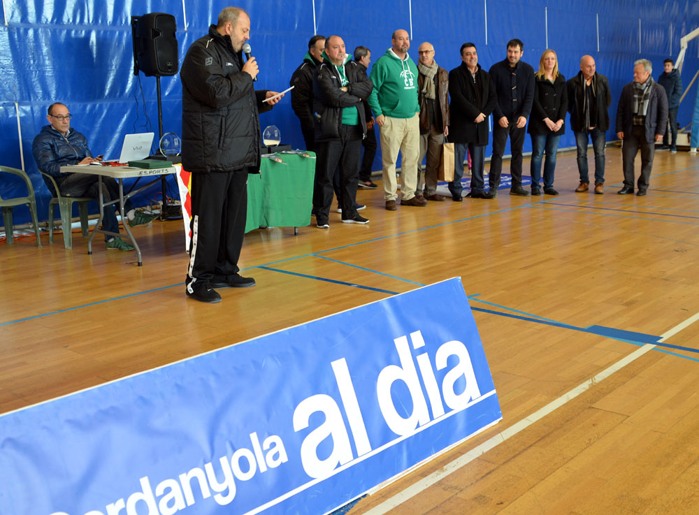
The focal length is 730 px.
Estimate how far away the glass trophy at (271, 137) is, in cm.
675.2
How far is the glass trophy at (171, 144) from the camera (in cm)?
652.3
